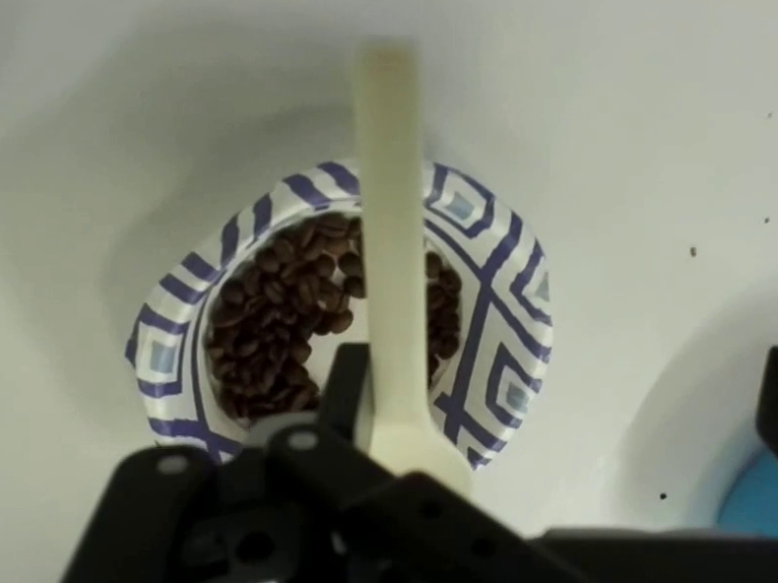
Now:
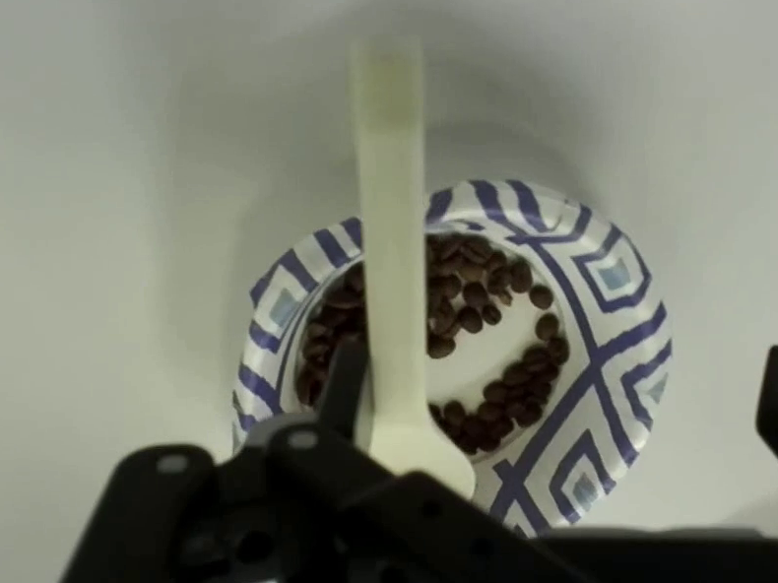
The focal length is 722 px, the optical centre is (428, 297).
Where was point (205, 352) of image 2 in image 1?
[125, 406]
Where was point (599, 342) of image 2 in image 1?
[479, 264]
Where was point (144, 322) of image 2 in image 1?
[56, 404]
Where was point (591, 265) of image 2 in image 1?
[435, 205]
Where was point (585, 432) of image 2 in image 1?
[499, 346]
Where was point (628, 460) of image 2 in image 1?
[543, 357]
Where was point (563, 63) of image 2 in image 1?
[339, 25]
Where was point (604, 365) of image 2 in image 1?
[492, 283]
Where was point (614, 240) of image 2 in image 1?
[442, 179]
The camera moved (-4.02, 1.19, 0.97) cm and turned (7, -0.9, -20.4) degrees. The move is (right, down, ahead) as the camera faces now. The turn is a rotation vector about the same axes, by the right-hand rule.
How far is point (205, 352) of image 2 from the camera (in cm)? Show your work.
Same point in image 1: (125, 406)
Lens distortion: small
With the camera's turn undone = (125, 406) rotated by (-7, 0.9, 20.4) degrees = (98, 382)
Parallax in x = 98 - 205 = -107 px
Pixels from centre = 98 - 428 = -330 px
Depth = (focal length × move right - pixels from centre × move ahead) / parallax = (722 × (-4.02) - (-330) × 0.97) / (-107) = (-2902.44 - (-320.1)) / (-107) = -2582.34 / (-107) = 24.1 cm
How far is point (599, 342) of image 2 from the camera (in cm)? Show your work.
Same point in image 1: (479, 264)
Lens distortion: small
With the camera's turn undone = (479, 264) rotated by (-7, 0.9, 20.4) degrees = (483, 372)
Parallax in x = 483 - 599 = -116 px
Pixels from centre = 483 - 428 = 55 px
Depth = (focal length × move right - pixels from centre × move ahead) / parallax = (722 × (-4.02) - 55 × 0.97) / (-116) = (-2902.44 - 53.35) / (-116) = -2955.79 / (-116) = 25.5 cm
